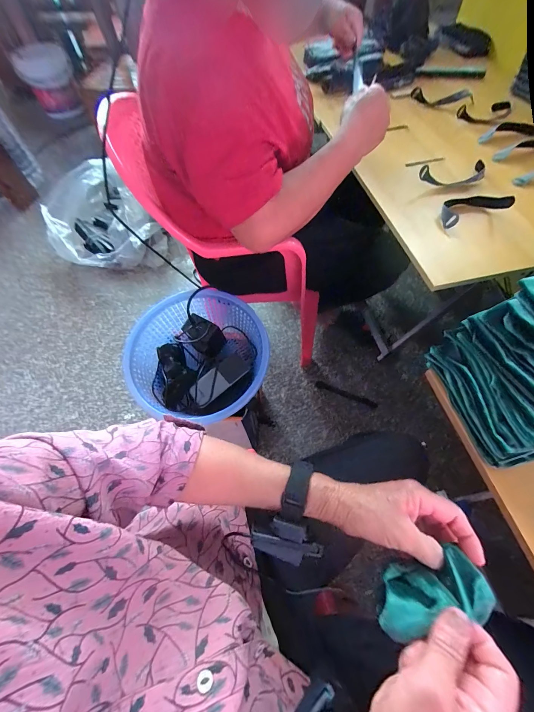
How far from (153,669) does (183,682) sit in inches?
1.07

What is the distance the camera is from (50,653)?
17.1 centimetres

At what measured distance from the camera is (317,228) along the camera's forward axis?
63.3cm

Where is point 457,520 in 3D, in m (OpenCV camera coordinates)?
(0.187, 0.162, 0.288)

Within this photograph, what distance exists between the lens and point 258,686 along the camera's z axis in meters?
0.281

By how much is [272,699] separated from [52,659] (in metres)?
0.234

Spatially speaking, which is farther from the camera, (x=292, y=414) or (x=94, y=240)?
(x=94, y=240)

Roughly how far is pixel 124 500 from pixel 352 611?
0.363 m

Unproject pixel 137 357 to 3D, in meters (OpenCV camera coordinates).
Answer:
(-0.263, 0.003, 0.597)

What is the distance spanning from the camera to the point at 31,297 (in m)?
1.158

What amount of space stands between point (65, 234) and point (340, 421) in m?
1.243

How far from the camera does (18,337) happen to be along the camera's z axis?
107.5 centimetres

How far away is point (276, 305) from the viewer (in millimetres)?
1144

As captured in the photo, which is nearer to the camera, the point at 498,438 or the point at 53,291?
the point at 498,438

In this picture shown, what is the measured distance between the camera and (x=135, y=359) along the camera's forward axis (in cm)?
59.2

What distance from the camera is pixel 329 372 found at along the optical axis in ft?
3.270

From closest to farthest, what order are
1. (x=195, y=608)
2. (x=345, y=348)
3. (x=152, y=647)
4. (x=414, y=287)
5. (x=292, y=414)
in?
(x=152, y=647), (x=195, y=608), (x=292, y=414), (x=345, y=348), (x=414, y=287)

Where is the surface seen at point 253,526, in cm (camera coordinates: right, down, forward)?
(-1.4, 18.3, 31.6)

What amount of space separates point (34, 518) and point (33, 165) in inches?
76.72

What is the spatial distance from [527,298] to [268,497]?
1.304 feet

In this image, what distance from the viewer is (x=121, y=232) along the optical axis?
1.117 meters

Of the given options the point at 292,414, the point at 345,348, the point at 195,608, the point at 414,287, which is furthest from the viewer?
the point at 414,287

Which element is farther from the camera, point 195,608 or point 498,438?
point 498,438
